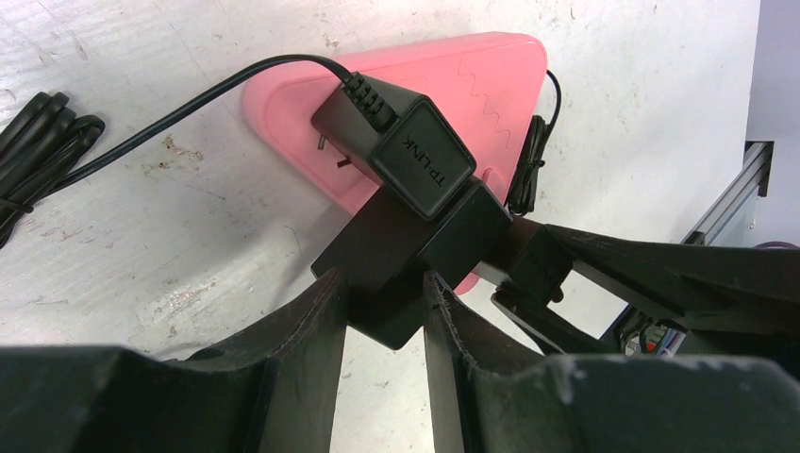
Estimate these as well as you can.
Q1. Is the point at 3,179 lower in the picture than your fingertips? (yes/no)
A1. No.

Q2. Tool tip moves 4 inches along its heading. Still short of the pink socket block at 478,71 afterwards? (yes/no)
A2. No.

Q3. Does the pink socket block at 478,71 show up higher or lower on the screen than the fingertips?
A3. Higher.

